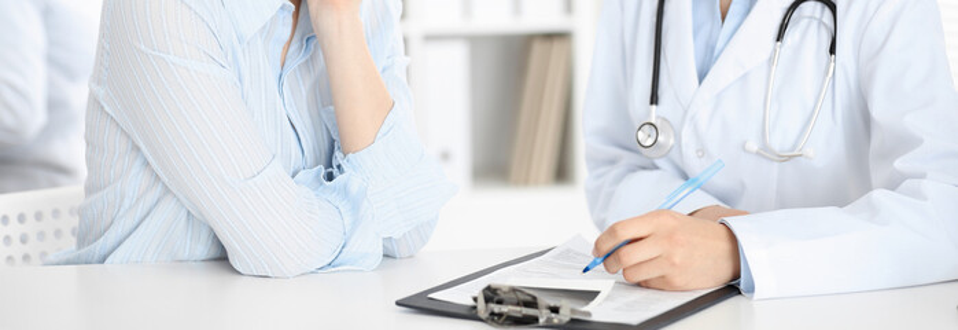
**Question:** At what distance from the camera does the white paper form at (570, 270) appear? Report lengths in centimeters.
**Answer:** 129.1

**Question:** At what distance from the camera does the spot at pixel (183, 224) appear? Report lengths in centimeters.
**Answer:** 142.9

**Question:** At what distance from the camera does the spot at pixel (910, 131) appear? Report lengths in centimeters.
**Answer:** 136.0

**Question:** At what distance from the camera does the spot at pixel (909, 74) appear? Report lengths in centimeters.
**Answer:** 138.9

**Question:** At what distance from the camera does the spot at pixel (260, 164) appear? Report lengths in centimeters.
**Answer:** 133.2

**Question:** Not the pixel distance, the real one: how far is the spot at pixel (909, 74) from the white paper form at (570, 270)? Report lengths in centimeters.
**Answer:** 39.7

